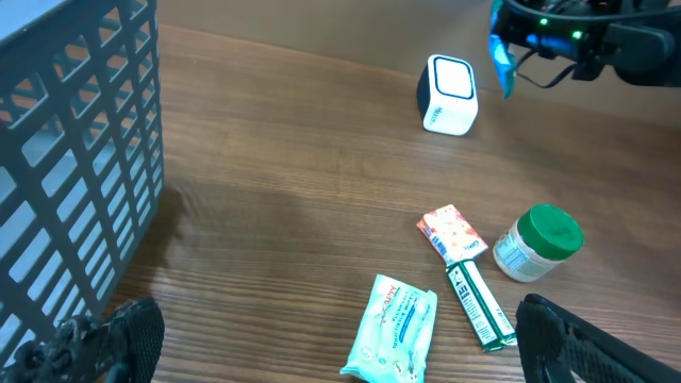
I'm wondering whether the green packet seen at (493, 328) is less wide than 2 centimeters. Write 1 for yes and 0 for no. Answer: 0
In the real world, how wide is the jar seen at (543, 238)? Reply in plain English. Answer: 6.3 centimeters wide.
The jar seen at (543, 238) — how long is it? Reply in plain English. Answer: 9.8 centimeters.
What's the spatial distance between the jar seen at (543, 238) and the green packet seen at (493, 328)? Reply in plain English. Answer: approx 11.2 centimeters
